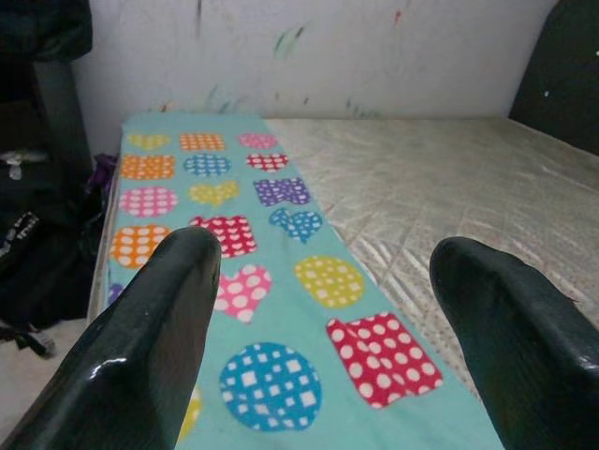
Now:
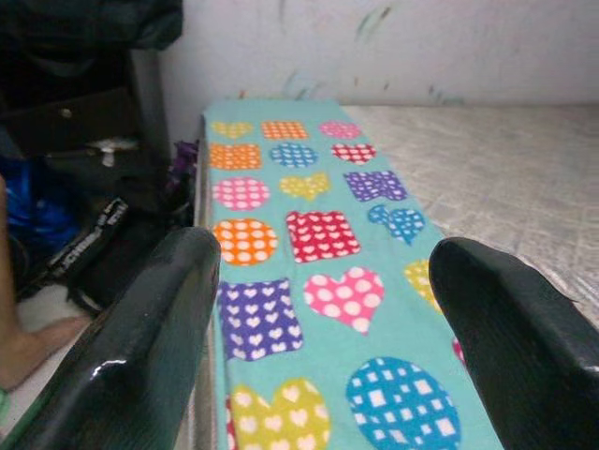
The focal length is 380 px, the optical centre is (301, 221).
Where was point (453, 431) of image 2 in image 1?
[314, 402]
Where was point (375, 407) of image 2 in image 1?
[246, 386]
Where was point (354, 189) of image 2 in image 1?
[261, 195]
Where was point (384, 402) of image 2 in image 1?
[255, 381]
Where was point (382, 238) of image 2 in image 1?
[279, 238]
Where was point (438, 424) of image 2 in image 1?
[302, 396]
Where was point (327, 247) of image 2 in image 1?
[225, 248]
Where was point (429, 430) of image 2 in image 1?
[292, 402]
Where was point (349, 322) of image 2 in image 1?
[235, 314]
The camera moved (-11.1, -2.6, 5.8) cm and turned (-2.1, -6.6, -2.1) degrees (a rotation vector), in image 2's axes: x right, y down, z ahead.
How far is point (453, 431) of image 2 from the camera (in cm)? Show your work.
Match in image 1: (314, 402)
Lens distortion: small
With the camera's turn undone = (314, 402) rotated by (2.1, 6.6, 2.1) degrees = (351, 388)
Shift in x = 351 - 453 = -102 px
Pixels from centre = 351 - 301 = 50 px
Depth = (focal length * move right - pixels from centre * move ahead) / shift = (380 * (-11.1) - 50 * 5.8) / (-102) = (-4218 - 290) / (-102) = -4508 / (-102) = 44.2 cm
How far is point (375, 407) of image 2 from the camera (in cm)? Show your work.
Match in image 1: (246, 386)
Lens distortion: small
With the camera's turn undone = (246, 386) rotated by (2.1, 6.6, 2.1) degrees = (285, 367)
Shift in x = 285 - 375 = -90 px
Pixels from centre = 285 - 301 = -16 px
Depth = (focal length * move right - pixels from centre * move ahead) / shift = (380 * (-11.1) - (-16) * 5.8) / (-90) = (-4218 - (-92.8)) / (-90) = -4125.2 / (-90) = 45.8 cm
